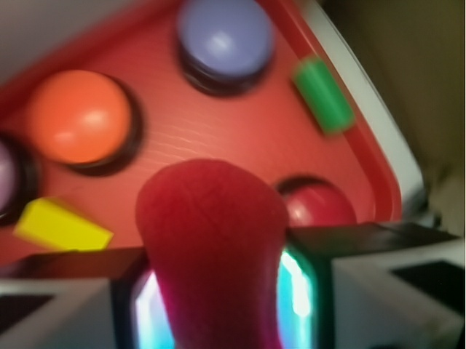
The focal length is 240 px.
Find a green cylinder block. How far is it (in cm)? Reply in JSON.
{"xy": [324, 95], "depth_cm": 20.6}
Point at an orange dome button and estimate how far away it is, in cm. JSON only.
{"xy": [81, 117], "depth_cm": 17.2}
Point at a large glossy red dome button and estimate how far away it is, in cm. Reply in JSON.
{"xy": [318, 204], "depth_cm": 19.2}
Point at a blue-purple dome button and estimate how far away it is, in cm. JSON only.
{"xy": [226, 37], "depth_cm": 18.7}
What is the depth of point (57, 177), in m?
0.200
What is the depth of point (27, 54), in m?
0.201
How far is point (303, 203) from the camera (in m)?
0.191
